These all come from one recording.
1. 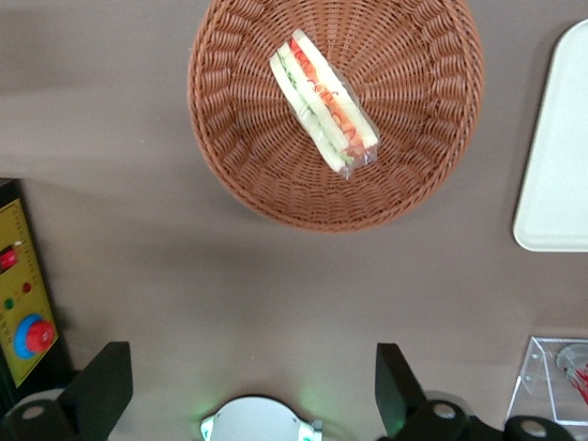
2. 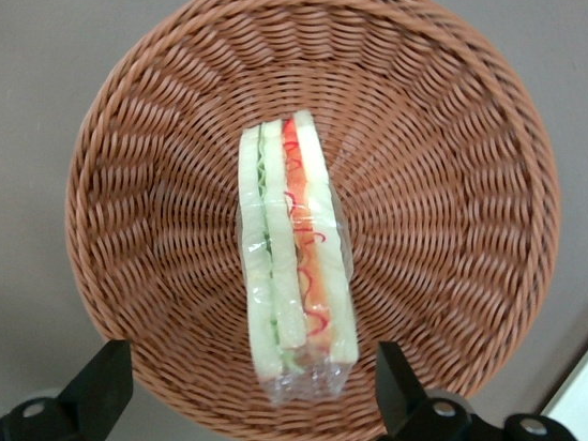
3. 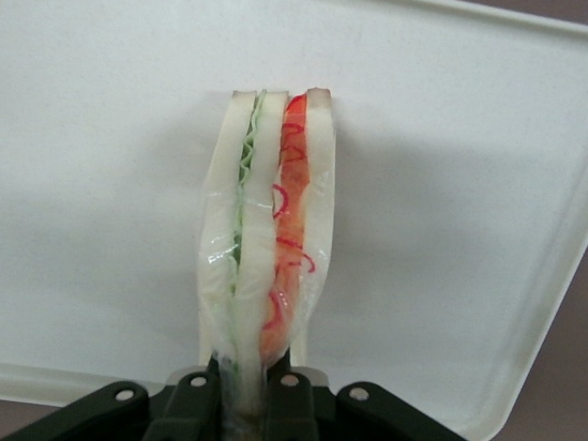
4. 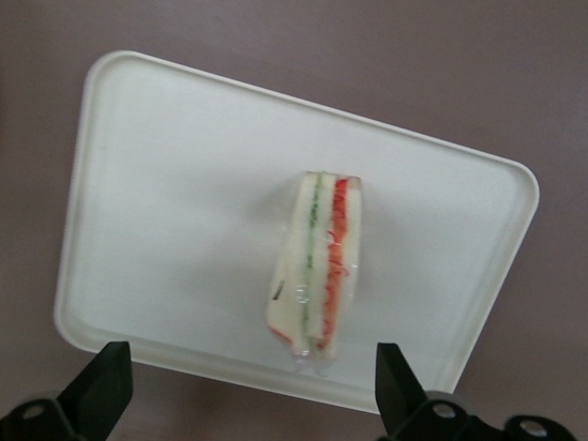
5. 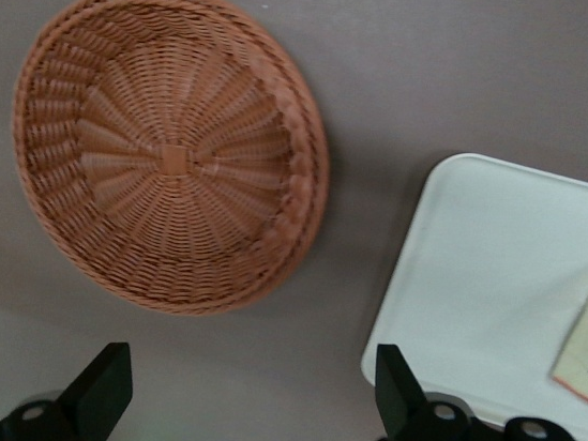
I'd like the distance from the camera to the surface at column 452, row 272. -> 40.5 cm.
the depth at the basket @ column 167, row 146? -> 39.7 cm.
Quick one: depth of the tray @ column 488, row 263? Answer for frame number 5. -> 39.6 cm.
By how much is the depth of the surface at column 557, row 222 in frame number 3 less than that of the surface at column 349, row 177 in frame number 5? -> 15.4 cm.
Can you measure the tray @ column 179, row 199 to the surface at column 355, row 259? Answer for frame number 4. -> 15.7 cm.
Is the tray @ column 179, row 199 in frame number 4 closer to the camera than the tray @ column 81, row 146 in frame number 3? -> No.
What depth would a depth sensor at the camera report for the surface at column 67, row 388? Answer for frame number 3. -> 27.0 cm.
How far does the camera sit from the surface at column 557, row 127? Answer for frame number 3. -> 21.8 cm.
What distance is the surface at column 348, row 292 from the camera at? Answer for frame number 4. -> 29.4 cm.
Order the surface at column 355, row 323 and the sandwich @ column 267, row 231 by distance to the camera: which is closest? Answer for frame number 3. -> The sandwich @ column 267, row 231.
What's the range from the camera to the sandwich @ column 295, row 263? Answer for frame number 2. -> 19.7 cm.
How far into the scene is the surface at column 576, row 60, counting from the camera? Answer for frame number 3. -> 20.6 cm.
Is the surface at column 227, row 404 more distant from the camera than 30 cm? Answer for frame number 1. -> Yes.
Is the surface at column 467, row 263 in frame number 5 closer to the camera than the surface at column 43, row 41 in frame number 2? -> No.
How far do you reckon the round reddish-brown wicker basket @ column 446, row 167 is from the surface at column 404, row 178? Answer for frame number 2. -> 2.9 cm.
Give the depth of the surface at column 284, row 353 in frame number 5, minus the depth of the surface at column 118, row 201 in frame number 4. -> 12.1 cm.
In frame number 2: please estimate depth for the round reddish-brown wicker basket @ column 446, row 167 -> 27.8 cm.
